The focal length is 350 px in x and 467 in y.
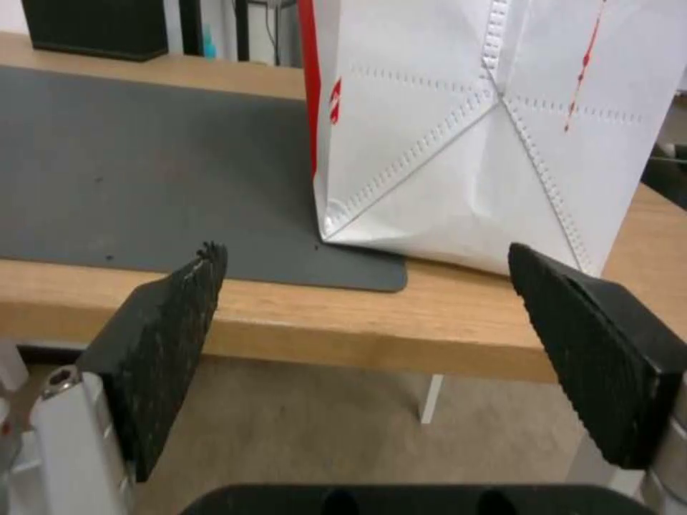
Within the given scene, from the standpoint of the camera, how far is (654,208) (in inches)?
16.91

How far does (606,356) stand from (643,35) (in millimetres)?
199

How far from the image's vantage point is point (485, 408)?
1358 millimetres

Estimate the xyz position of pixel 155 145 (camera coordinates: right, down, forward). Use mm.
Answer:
(-220, -96, 402)

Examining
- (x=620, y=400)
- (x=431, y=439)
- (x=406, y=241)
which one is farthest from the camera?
(x=431, y=439)

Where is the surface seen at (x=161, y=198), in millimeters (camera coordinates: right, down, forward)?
(-172, -40, 324)

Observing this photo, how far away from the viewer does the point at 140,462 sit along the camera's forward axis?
7.9 centimetres

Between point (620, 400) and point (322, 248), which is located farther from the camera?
point (322, 248)

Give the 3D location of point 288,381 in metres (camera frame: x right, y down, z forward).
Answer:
(-0.215, 0.362, 1.334)

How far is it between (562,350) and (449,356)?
0.154 m

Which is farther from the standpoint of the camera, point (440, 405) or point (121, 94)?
point (440, 405)

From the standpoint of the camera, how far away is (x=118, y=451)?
0.074m

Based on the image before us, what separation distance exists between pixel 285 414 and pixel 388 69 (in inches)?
45.69

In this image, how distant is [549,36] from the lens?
20.7 cm

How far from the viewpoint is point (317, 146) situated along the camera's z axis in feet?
0.901

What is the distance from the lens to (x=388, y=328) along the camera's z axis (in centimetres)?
24.7

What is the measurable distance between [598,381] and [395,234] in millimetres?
183

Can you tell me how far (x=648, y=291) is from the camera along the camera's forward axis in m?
0.303

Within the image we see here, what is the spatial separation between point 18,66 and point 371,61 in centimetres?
67.3

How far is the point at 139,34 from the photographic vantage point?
664 mm

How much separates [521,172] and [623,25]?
0.262 feet

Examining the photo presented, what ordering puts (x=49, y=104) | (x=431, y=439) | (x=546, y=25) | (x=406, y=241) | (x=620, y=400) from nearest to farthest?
(x=620, y=400)
(x=546, y=25)
(x=406, y=241)
(x=49, y=104)
(x=431, y=439)

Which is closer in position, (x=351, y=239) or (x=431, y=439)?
(x=351, y=239)
